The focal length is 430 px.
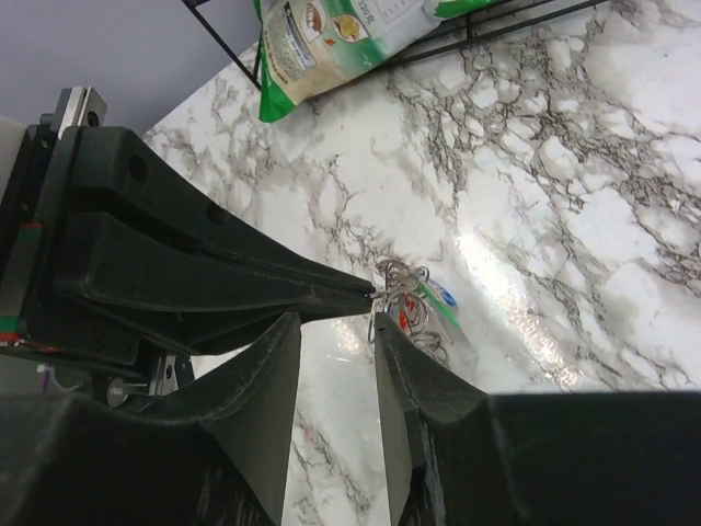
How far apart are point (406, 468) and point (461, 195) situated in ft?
1.02

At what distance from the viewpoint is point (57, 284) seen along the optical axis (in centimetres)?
10.4

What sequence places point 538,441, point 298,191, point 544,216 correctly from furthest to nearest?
1. point 298,191
2. point 544,216
3. point 538,441

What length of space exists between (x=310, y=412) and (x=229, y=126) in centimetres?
35.2

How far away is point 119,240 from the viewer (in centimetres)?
11.3

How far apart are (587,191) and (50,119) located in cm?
31.8

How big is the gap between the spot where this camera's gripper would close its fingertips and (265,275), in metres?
0.03

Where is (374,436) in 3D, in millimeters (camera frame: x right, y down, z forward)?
(15, 125, 312)

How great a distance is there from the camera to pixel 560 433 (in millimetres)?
32

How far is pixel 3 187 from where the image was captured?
108mm

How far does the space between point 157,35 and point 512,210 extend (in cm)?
47.5

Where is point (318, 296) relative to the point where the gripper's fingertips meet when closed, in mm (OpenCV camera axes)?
(-8, -7, 22)

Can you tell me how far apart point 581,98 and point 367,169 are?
184mm

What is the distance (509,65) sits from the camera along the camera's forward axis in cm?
37.5

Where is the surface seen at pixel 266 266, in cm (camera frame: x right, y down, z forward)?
(-3.2, 0.1, 16.0)

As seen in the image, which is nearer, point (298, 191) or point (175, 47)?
point (298, 191)

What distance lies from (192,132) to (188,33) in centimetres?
12.1

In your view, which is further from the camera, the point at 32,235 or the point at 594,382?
the point at 594,382

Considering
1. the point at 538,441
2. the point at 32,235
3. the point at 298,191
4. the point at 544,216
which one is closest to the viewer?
the point at 538,441

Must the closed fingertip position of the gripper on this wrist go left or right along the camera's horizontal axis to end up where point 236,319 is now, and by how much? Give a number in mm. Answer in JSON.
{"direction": "left", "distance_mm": 41}

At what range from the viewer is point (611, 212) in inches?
11.70

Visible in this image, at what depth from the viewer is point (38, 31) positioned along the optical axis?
0.48 metres

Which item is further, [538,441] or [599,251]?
[599,251]

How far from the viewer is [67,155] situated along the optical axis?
114 millimetres

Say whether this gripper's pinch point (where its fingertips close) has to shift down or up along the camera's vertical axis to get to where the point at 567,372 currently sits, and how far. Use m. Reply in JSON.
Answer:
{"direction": "down", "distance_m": 0.049}

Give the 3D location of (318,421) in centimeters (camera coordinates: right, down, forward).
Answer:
(-2.7, 12.2, 33.5)

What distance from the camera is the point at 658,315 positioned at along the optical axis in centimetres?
26.4
